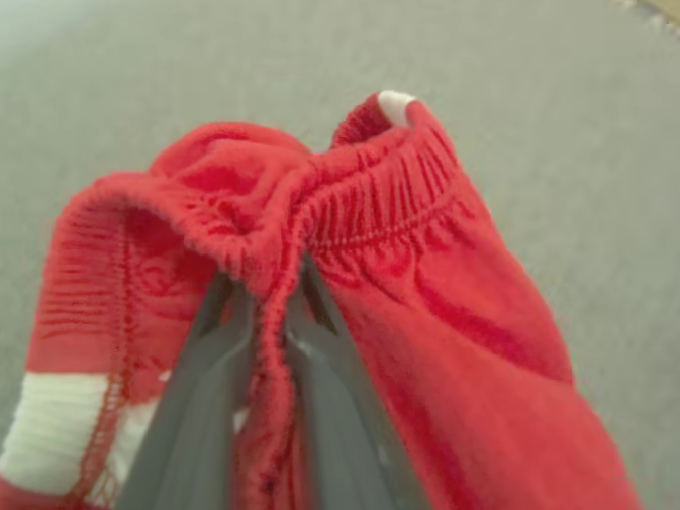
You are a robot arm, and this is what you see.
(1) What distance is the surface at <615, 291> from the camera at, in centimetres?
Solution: 25.8 cm.
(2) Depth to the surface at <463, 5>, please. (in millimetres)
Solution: 346 mm.
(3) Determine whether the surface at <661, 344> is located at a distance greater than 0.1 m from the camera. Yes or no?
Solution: Yes.
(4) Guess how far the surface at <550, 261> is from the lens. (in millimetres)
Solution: 251 mm.
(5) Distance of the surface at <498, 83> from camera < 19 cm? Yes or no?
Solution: No.
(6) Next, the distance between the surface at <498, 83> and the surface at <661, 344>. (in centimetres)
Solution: 16.5 cm.
